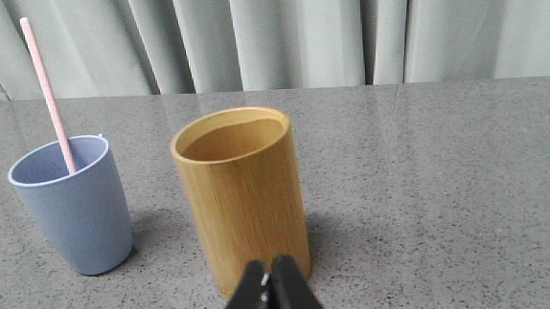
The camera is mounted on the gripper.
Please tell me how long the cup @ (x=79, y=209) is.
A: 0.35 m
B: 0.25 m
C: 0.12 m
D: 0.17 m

C: 0.12 m

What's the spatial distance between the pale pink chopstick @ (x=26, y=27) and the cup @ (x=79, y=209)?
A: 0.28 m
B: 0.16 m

B: 0.16 m

